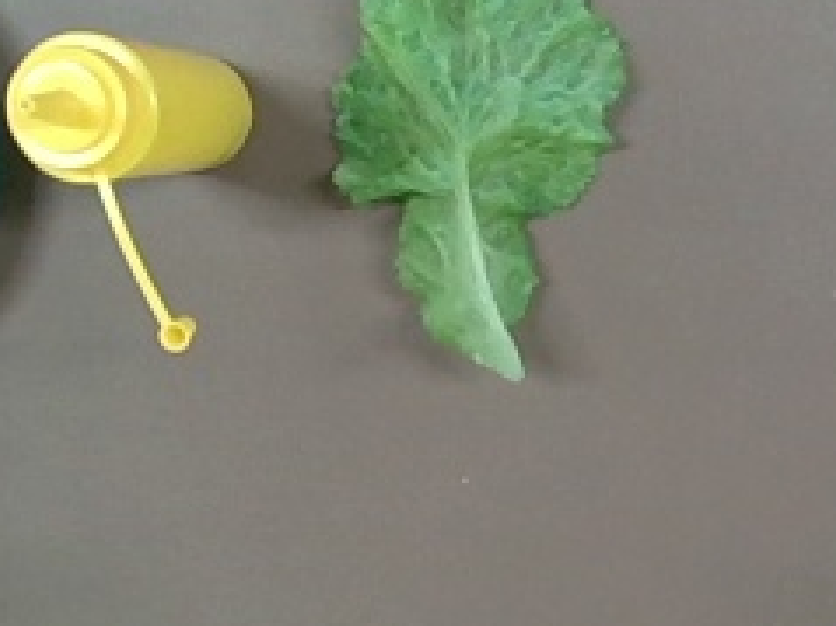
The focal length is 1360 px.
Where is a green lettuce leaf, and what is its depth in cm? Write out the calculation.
Position in the image: (487, 75)
Opposite edges: (333, 99), (581, 195)
Size in pixels = sqrt((581 - 333)^2 + (195 - 99)^2) = 266 px
Physical size ≈ 10.9 cm
Depth = focal length * physical size / size in pixels = 1360 * 10.9 / 266 = 55.7 cm
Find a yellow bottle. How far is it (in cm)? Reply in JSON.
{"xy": [106, 110], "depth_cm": 41.4}
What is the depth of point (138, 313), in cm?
57.6
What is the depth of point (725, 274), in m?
0.570
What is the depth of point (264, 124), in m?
0.564
